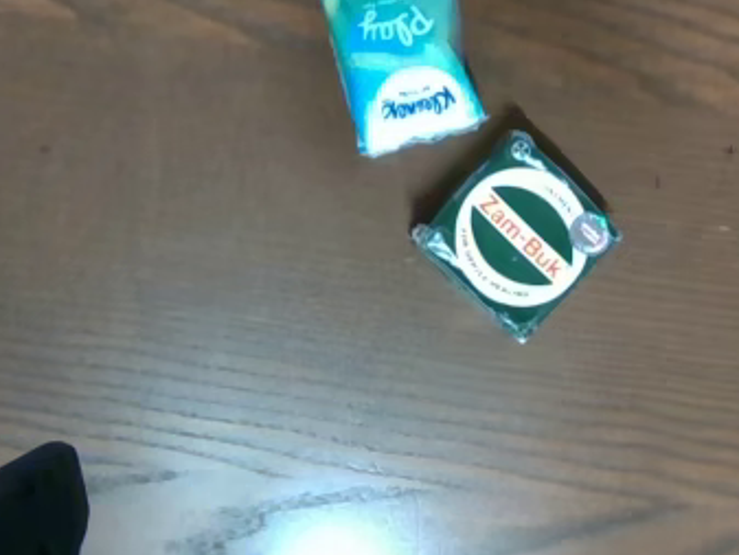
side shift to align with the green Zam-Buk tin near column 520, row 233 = 3.8 centimeters right
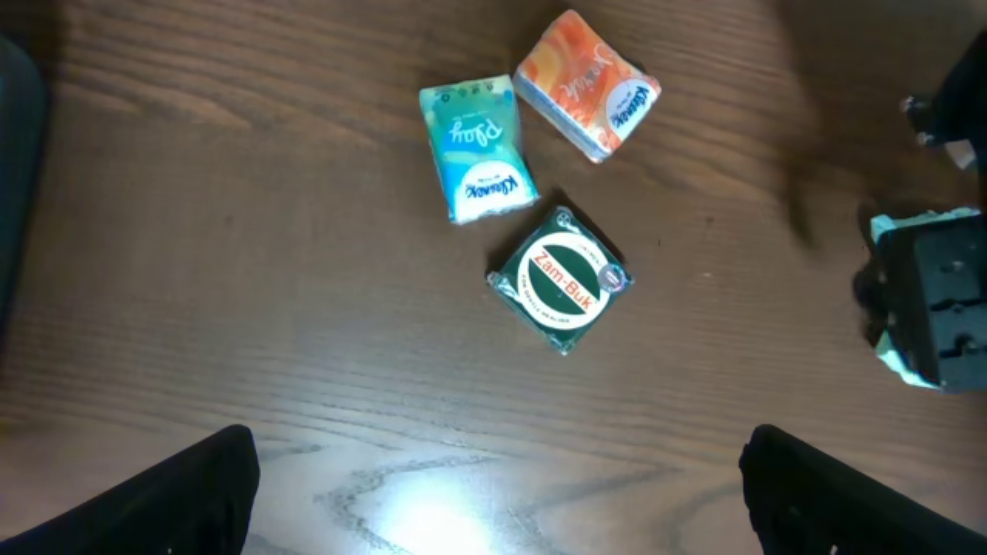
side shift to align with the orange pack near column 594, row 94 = 5.5 centimeters right
